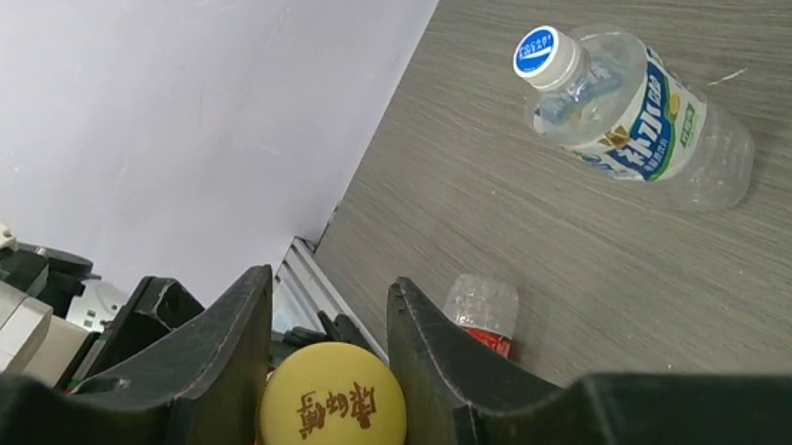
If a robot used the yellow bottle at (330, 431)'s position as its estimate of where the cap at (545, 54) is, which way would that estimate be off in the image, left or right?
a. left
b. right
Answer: a
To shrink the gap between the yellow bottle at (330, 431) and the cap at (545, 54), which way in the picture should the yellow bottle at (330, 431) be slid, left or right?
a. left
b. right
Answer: b
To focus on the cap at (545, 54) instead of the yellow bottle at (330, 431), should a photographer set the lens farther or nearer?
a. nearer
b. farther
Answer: b
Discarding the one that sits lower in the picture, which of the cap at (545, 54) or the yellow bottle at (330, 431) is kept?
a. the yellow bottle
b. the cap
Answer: b
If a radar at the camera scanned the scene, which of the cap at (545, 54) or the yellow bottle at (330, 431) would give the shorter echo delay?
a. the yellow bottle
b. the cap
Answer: a
